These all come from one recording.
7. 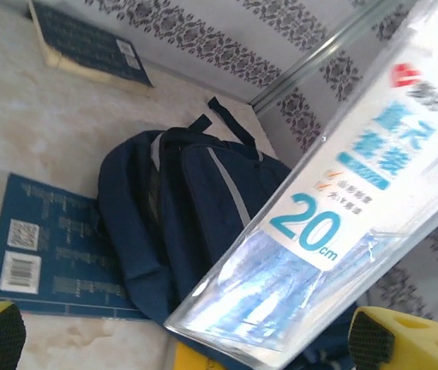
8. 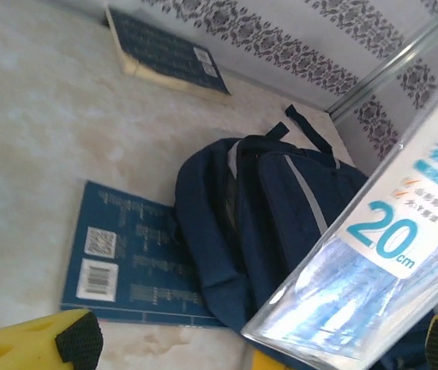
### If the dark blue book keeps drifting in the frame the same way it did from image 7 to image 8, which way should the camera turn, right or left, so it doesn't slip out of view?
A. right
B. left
A.

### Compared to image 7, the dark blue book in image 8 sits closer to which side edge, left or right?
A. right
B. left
A.

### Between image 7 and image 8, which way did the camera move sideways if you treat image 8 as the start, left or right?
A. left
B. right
B.

